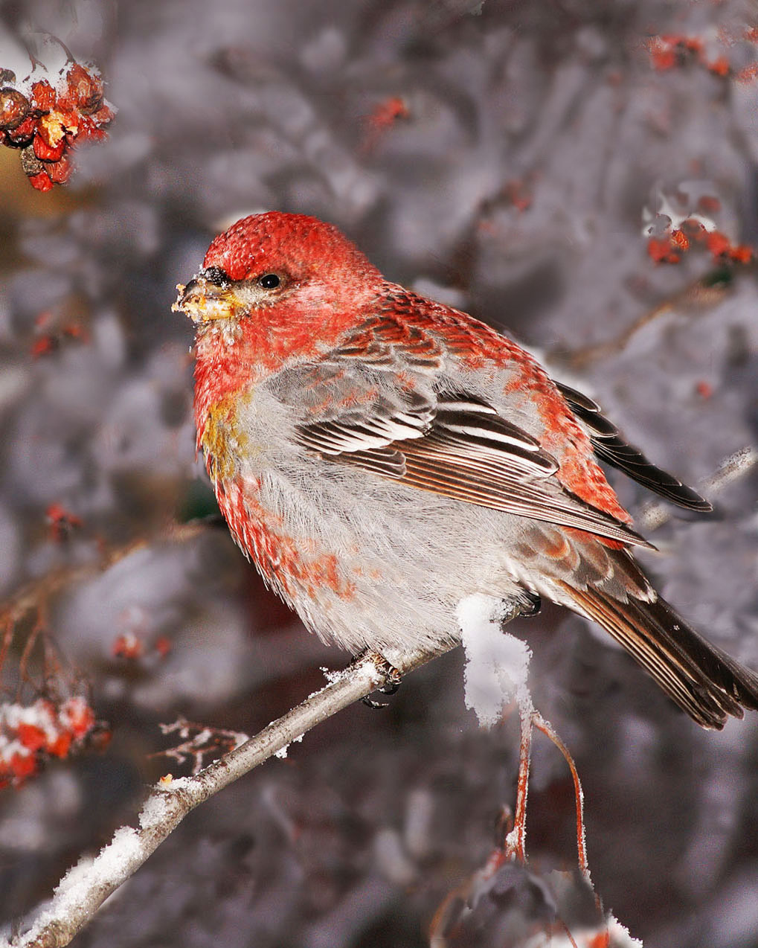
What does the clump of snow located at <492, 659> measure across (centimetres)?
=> 1.8 centimetres
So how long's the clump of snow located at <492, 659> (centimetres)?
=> 3.4 centimetres
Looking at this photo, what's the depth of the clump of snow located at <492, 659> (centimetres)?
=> 34.2 centimetres
